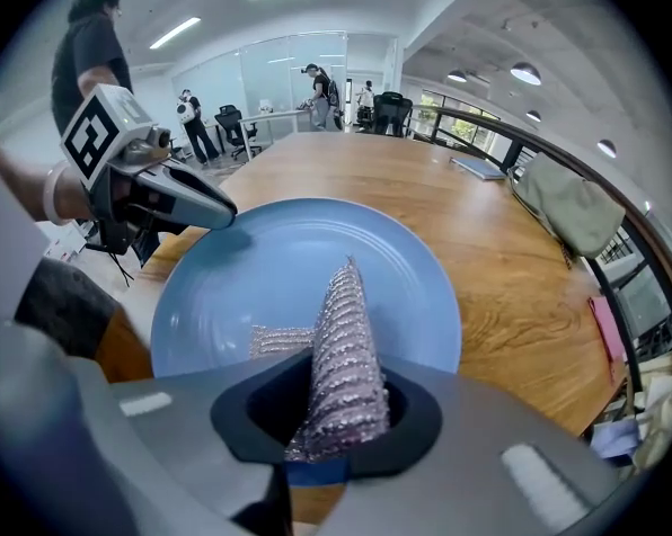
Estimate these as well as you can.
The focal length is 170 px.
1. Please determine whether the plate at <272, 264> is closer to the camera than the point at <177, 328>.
No
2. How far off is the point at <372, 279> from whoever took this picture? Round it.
0.16 meters
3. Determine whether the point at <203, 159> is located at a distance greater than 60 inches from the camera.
Yes
